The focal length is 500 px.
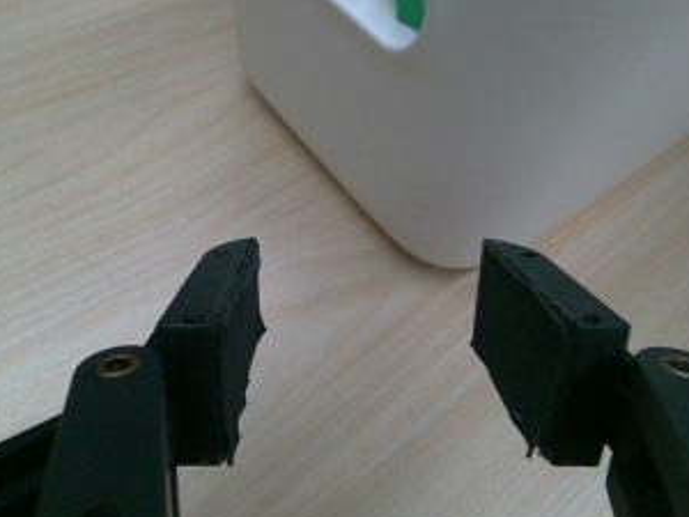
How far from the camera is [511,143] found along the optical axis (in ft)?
0.477

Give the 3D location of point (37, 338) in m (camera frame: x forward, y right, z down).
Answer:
(0.170, -0.107, 0.028)

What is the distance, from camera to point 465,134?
0.467ft

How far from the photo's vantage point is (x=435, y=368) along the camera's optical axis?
0.600ft

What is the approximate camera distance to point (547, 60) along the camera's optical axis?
0.412 feet

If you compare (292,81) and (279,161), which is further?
(279,161)

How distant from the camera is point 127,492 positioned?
0.165 ft

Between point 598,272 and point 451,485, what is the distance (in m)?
0.113

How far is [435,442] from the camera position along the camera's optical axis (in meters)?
0.169

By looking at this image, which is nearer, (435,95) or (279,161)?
(435,95)

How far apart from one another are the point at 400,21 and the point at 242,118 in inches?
4.43

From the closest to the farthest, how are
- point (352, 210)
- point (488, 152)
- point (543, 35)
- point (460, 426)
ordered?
point (543, 35), point (488, 152), point (460, 426), point (352, 210)

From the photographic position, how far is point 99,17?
0.877 ft

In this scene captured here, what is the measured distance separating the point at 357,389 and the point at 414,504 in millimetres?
40

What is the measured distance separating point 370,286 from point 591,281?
0.094 m

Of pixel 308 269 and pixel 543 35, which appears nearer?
pixel 543 35

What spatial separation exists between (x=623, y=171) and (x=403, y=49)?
5.60 inches

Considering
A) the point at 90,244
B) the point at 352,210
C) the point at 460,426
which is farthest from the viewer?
the point at 352,210

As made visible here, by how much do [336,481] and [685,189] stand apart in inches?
8.60

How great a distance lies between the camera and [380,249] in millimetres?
207

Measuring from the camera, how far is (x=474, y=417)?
0.175 metres

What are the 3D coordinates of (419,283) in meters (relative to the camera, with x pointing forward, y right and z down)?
(0.201, 0.030, 0.010)

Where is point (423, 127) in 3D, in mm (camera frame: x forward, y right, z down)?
(148, 23, -39)
